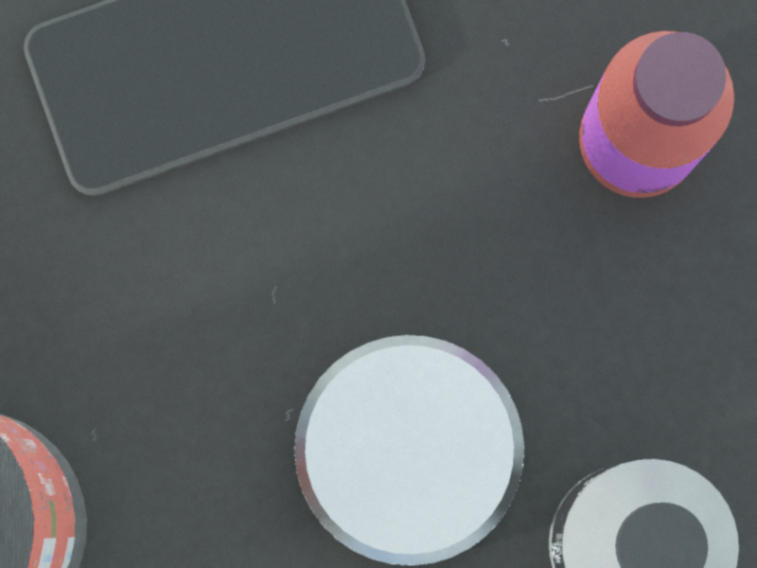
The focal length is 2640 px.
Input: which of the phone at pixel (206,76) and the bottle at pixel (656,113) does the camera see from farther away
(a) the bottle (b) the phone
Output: (b)
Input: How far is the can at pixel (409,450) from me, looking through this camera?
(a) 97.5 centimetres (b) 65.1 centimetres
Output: (a)
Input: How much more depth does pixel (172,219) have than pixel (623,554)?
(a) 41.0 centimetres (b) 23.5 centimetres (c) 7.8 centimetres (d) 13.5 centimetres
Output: (d)
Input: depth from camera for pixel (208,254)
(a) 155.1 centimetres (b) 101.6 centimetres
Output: (b)
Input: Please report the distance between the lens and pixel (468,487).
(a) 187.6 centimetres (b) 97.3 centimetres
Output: (b)
